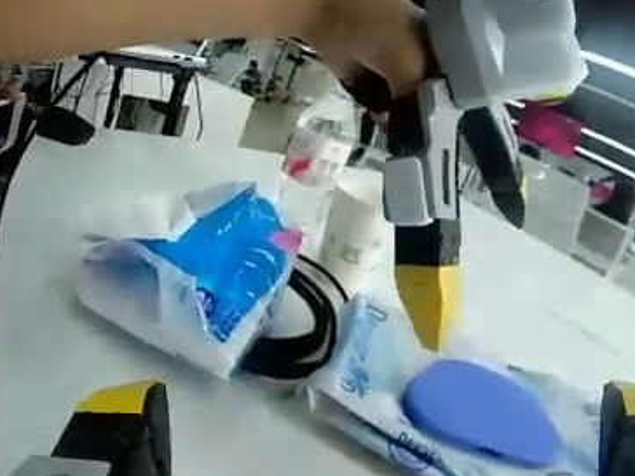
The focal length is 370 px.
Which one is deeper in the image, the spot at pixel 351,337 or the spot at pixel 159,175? It would be the spot at pixel 159,175.
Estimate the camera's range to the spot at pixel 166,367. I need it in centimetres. Somewhere near 18.3 centimetres.
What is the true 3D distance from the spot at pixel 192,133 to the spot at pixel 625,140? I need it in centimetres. Roughly 500.4 centimetres.
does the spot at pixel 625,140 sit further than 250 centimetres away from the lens Yes
